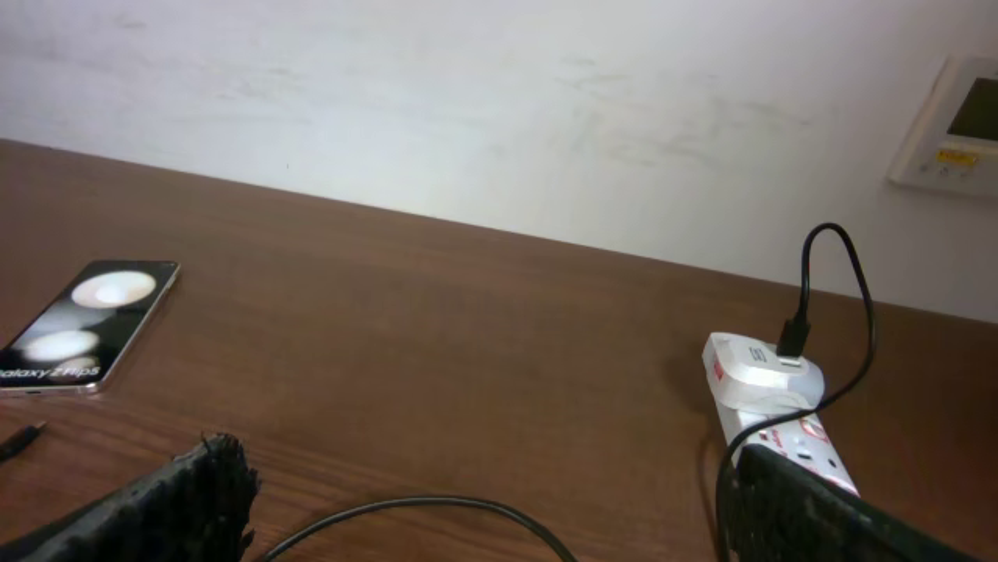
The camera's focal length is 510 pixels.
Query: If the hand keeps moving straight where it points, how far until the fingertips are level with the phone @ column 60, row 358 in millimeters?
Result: Still 207 millimeters.
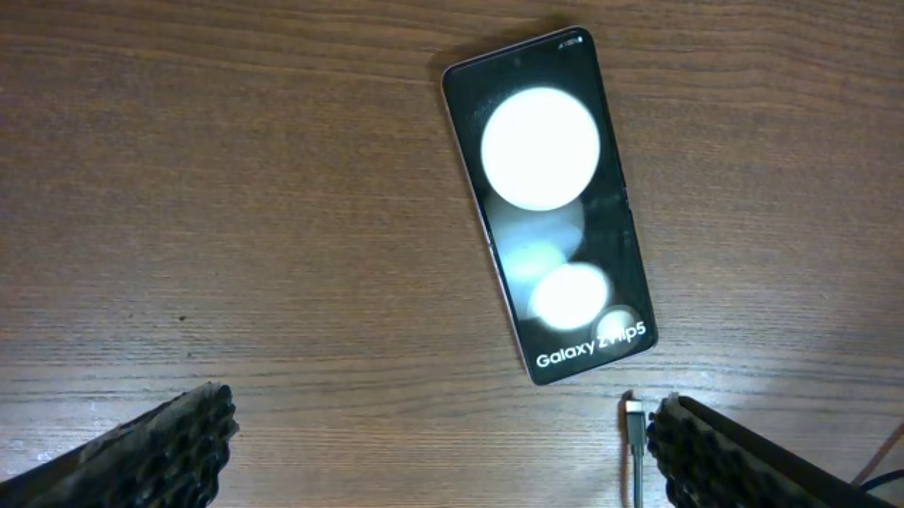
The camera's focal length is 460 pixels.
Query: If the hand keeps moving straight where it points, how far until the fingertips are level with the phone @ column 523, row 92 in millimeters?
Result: Still 146 millimeters.
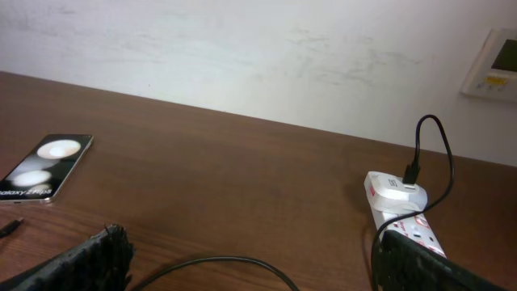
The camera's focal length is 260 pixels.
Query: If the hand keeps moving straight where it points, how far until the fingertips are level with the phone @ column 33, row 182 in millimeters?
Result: Still 212 millimeters.
